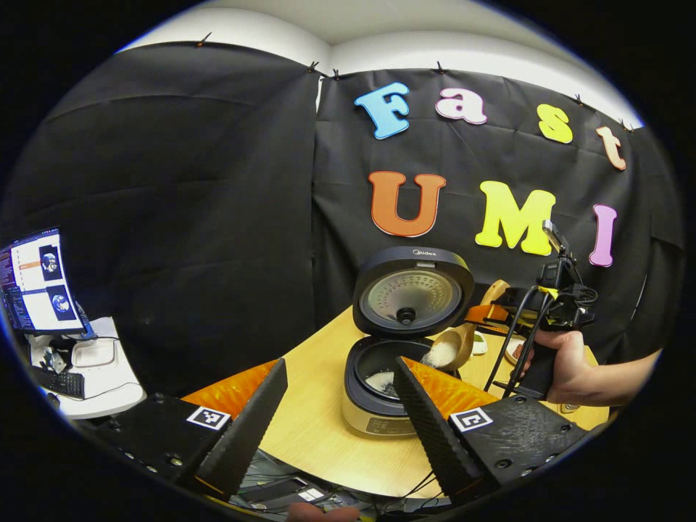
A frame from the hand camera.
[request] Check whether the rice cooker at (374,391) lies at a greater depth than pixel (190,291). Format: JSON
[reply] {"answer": false}
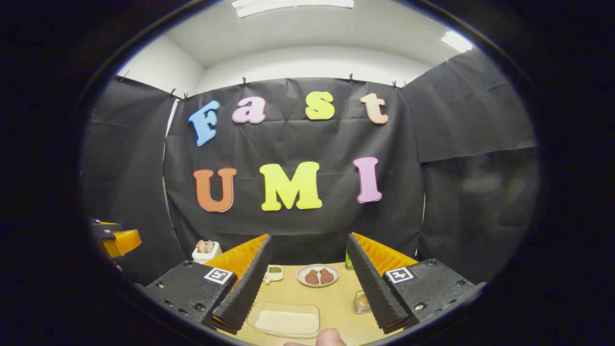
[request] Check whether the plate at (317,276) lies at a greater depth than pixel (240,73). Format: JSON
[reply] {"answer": false}
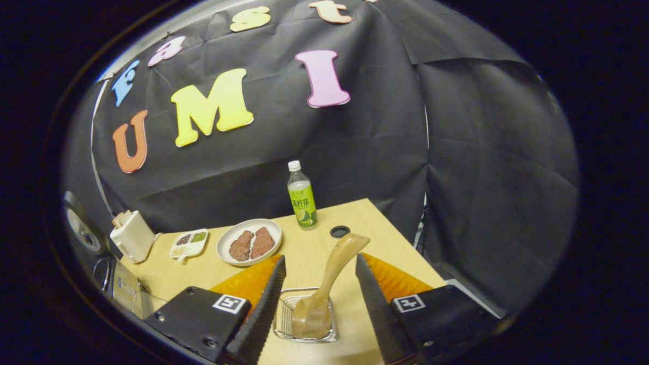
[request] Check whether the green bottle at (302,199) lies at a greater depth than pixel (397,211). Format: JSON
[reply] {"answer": false}
